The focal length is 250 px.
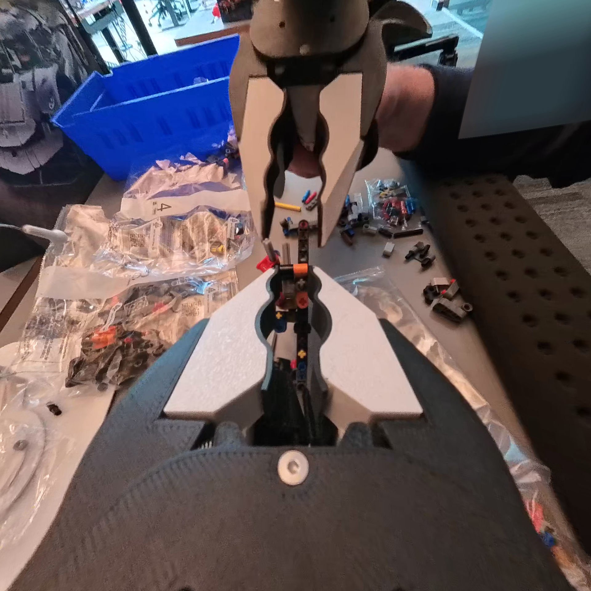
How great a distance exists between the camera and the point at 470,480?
51 millimetres

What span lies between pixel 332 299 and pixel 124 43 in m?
4.664

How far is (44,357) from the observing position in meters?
0.232

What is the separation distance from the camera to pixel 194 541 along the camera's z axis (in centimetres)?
4.0

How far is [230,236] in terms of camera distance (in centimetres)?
30.2

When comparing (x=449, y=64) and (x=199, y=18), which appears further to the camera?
(x=199, y=18)

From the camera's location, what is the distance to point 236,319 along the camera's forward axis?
0.308 ft

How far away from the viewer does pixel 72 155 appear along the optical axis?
15.86 inches

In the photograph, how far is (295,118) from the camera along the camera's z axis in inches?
7.24

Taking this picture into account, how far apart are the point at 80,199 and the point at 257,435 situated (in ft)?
1.569

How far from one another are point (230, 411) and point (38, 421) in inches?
10.51

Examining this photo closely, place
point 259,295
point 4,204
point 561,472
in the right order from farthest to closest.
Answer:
point 4,204 > point 561,472 > point 259,295

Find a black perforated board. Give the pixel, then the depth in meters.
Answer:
(527, 271), 0.214 meters

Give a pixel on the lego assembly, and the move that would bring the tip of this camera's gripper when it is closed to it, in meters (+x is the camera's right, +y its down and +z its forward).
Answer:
(302, 319), offset (0.004, 0.030, 0.000)

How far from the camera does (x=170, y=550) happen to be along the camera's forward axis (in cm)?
4.0

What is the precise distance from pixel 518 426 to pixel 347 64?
0.857 feet

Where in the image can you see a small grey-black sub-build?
(448, 297)

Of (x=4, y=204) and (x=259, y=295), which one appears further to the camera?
(x=4, y=204)

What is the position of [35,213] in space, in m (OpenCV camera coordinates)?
(-0.360, -0.114, 0.344)

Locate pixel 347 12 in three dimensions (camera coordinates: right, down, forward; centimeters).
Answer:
(3.1, -16.6, 14.5)
